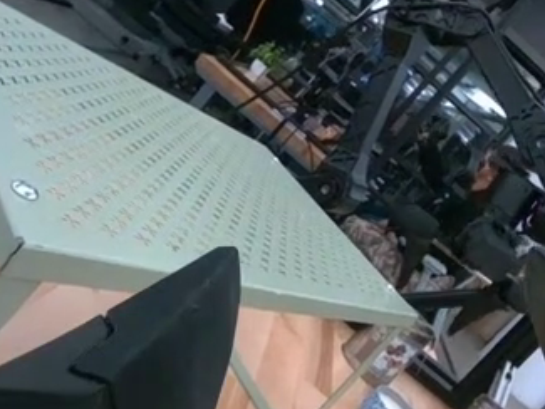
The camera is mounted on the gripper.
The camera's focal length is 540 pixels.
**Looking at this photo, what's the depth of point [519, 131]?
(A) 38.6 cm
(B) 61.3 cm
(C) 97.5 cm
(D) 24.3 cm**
(B) 61.3 cm

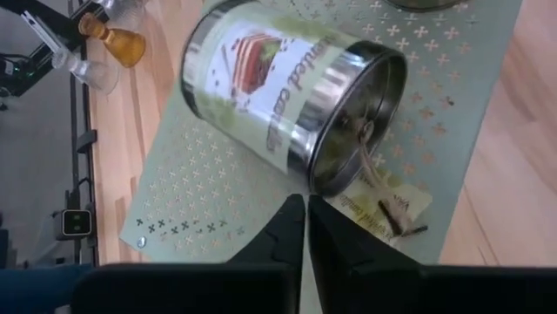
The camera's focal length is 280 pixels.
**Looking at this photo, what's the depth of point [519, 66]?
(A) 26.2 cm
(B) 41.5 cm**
(A) 26.2 cm

